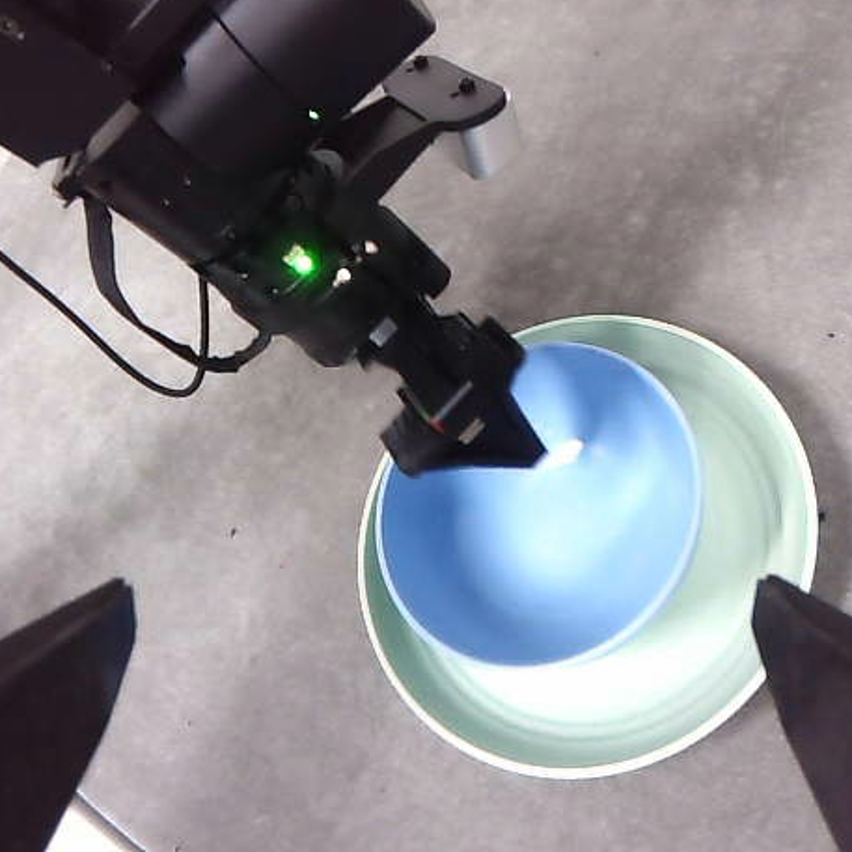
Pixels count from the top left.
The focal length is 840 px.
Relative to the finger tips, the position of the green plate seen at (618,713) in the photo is lower.
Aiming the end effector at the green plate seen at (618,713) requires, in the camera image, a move down.
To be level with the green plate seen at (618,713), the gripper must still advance 16.2 centimetres.
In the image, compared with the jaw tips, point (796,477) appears higher.
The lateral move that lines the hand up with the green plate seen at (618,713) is 6.8 centimetres to the right.
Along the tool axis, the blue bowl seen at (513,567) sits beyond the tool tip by 21.5 centimetres.
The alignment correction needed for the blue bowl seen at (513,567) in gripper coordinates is 3.0 centimetres to the right and 13.0 centimetres down.
